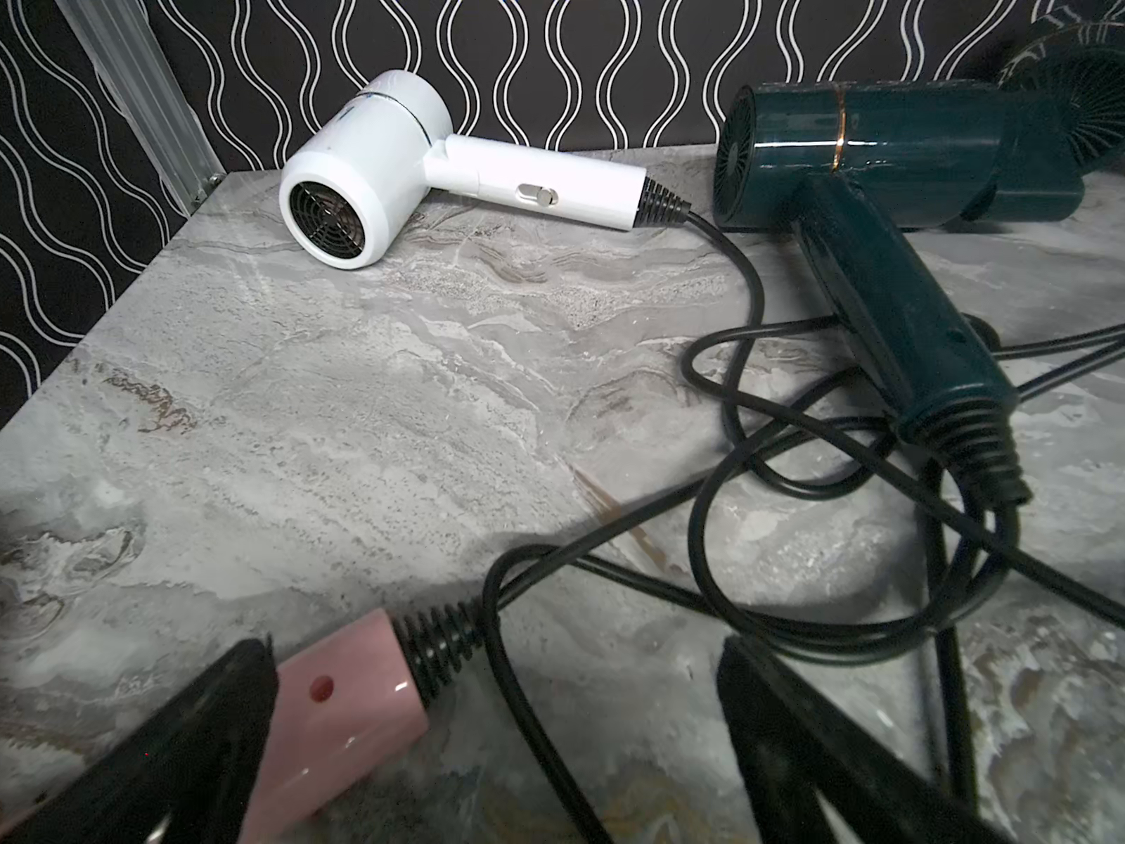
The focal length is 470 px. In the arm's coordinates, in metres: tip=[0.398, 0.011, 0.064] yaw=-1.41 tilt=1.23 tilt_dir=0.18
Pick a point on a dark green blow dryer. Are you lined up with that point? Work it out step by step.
Dark green blow dryer: at (843, 165)
Going straight down, the gripper lands at: (510, 718)
Gap right in the picture: about 0.165 m
Gap up in the picture: about 0.200 m
Picture right, in the arm's axes = (cos(yaw), sin(yaw)) = (cos(-1.41), sin(-1.41)) = (0.160, -0.987)
Picture up, in the arm's axes = (-sin(yaw), cos(yaw)) = (0.987, 0.160)
Move = gap right * picture right + gap up * picture up = 0.165 * (0.160, -0.987) + 0.200 * (0.987, 0.160) = (0.224, -0.131) m
Target = tip + move = (0.398, 0.011) + (0.224, -0.131) = (0.622, -0.120) m
Distance to move = sqrt(0.224^2 + (-0.131)^2) = 0.259 m
Lined up (within 0.02 m)? 0.259 >= 0.02, so no
